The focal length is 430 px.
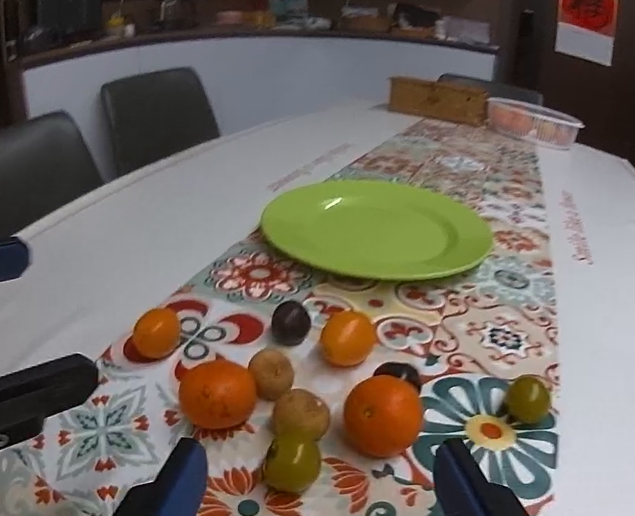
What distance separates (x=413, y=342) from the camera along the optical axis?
0.28 m

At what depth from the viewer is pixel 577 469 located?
0.18m

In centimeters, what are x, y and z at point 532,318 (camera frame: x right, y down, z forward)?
(16.9, 4.3, 30.4)

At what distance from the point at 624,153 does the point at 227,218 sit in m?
2.46

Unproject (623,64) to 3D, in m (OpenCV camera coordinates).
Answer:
(1.663, -1.166, 1.747)

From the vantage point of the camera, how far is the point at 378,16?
6.801ft

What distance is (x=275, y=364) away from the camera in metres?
0.23

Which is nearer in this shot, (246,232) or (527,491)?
(527,491)

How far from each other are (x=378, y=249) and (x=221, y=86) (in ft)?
4.34

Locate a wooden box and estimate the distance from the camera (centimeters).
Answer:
(436, 99), 104.7 centimeters

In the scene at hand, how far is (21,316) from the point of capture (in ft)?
0.98

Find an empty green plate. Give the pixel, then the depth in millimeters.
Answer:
(377, 228), 422 millimeters

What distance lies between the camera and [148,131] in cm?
109.6

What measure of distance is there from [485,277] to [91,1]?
1.60 metres

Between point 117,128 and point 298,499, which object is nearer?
point 298,499

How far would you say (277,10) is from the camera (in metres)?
2.24

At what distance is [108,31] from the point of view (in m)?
1.31

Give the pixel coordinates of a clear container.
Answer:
(535,124)

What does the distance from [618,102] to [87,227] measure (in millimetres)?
2556

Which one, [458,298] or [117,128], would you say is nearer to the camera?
[458,298]
